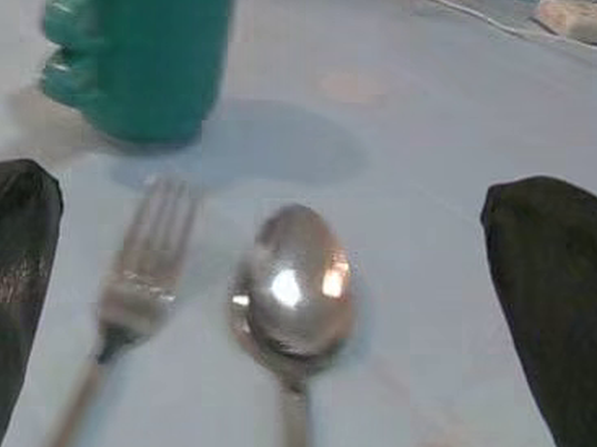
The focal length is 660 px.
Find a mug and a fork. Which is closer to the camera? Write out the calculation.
Mug: at (155, 26), depth ≈ 26.8 cm
Fork: at (121, 301), depth ≈ 22.4 cm
Depths: 22.4 < 26.8
Answer: fork
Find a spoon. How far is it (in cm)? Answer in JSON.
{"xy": [291, 288], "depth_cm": 21.9}
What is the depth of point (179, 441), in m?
0.183
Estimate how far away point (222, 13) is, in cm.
27.7
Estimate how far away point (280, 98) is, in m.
0.378
